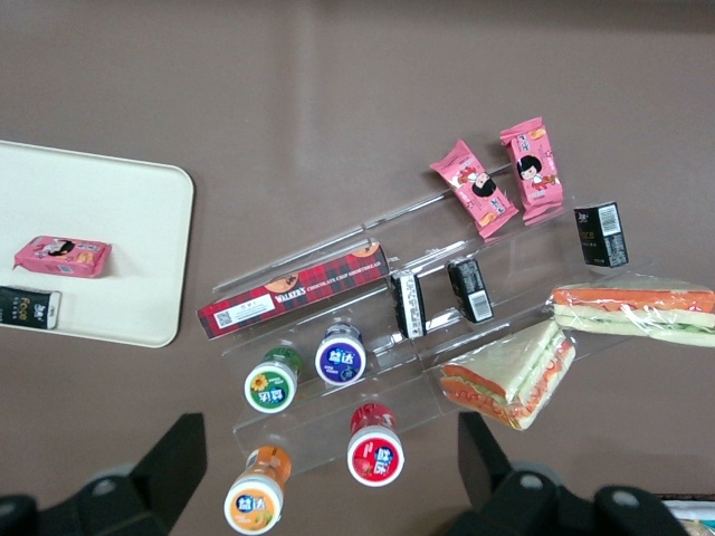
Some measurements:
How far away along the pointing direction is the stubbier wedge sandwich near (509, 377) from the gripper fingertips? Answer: 0.234 meters.
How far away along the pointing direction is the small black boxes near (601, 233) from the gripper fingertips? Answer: 0.343 meters.
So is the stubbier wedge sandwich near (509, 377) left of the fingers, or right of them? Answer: Right.
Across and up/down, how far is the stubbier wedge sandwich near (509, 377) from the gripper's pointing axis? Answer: 0.145 meters right, 0.078 meters down.
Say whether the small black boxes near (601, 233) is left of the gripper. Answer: Nope.
